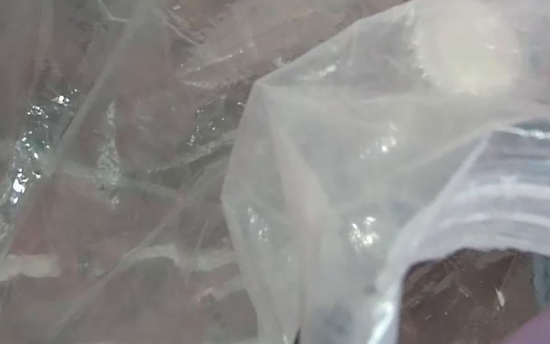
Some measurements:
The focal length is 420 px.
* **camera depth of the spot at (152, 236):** 27.1 centimetres
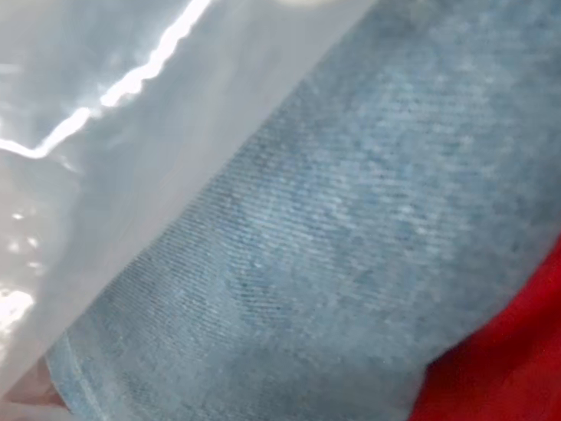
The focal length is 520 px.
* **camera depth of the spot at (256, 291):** 11.0 centimetres
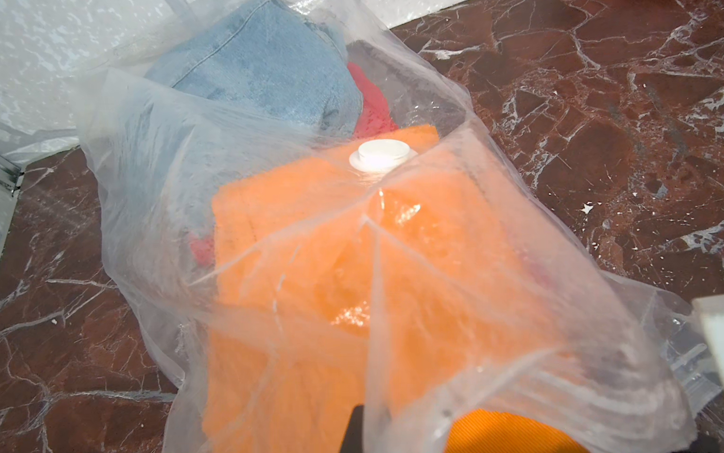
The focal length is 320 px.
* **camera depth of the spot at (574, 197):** 33.7 centimetres
